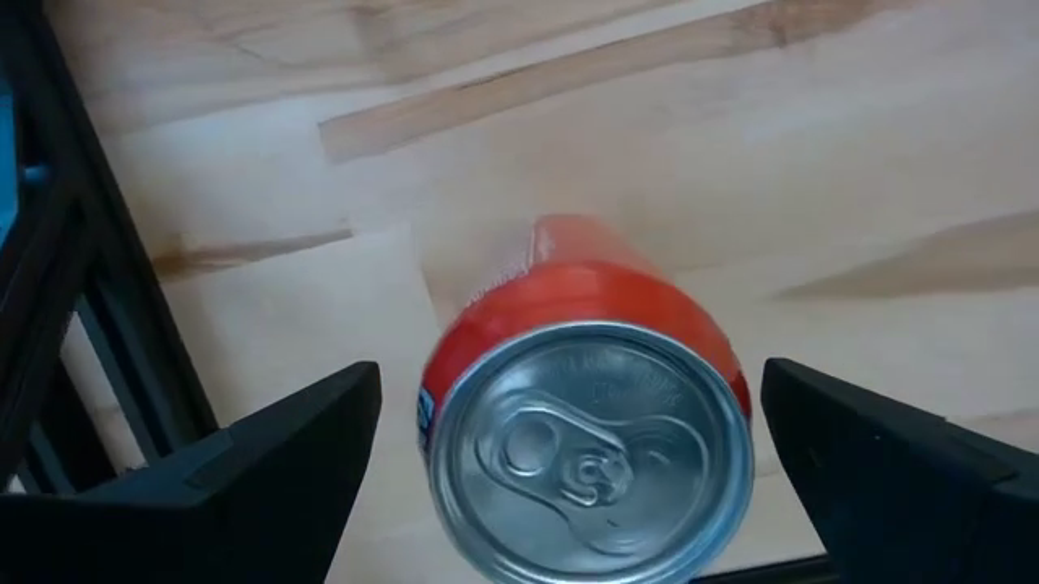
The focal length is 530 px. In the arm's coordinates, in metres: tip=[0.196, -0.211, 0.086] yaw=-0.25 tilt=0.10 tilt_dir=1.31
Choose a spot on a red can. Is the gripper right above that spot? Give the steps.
Red can: at (588, 438)
Going straight down, the gripper lands at: (572, 388)
Offset right in the picture ~ 0.001 m
Offset up in the picture ~ -0.001 m
Picture right, in the arm's axes = (cos(yaw), sin(yaw)) = (cos(-0.25), sin(-0.25)) = (0.969, -0.247)
Picture up, in the arm's axes = (-sin(yaw), cos(yaw)) = (0.247, 0.969)
Move = offset right * picture right + offset up * picture up = 0.001 * (0.969, -0.247) + (-0.001) * (0.247, 0.969) = (0.001, -0.001) m
New position = tip + move = (0.196, -0.211) + (0.001, -0.001) = (0.197, -0.212) m
Distance to move = sqrt(0.001**2 + (-0.001)**2) = 0.001 m
Lined up (within 0.02 m)? 0.001 < 0.02, so yes
